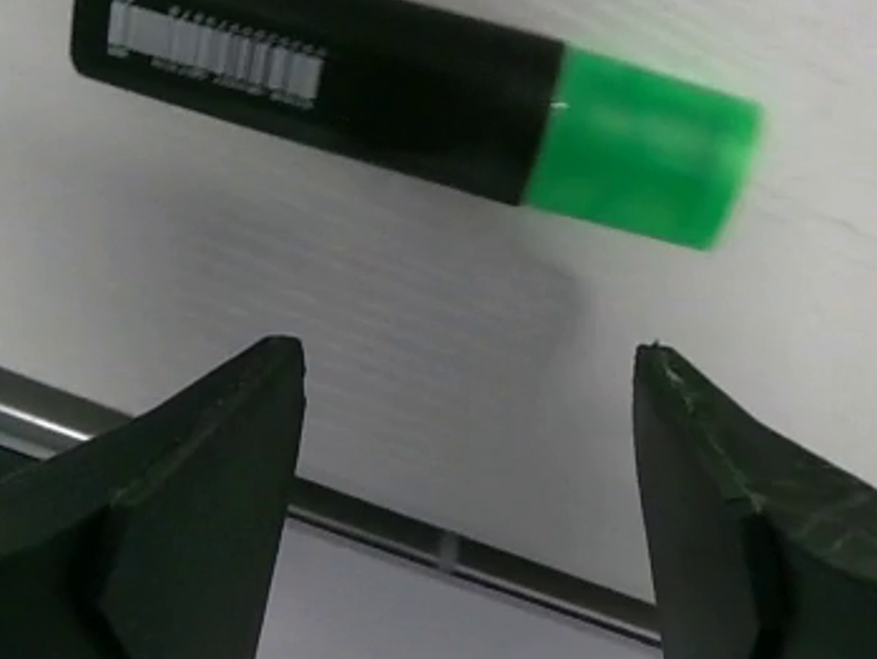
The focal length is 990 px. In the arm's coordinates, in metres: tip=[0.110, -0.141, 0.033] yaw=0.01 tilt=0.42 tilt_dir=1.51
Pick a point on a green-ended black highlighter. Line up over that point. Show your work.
Green-ended black highlighter: at (473, 106)
Going straight down, the gripper lands at: (457, 228)
Offset right in the image ≈ 0.003 m
Offset up in the image ≈ 0.029 m
Image right, in the arm's axes = (cos(yaw), sin(yaw)) = (cos(0.01), sin(0.01)) = (1.000, 0.010)
Image up, in the arm's axes = (-sin(yaw), cos(yaw)) = (-0.010, 1.000)
Move = offset right × image right + offset up × image up = 0.003 × (1.000, 0.010) + 0.029 × (-0.010, 1.000) = (0.003, 0.029) m
Goal = tip + move = (0.110, -0.141) + (0.003, 0.029) = (0.113, -0.112) m
Distance to move = √(0.003² + 0.029²) = 0.029 m
Already lined up (within 0.02 m)? 0.029 ≥ 0.02, so no
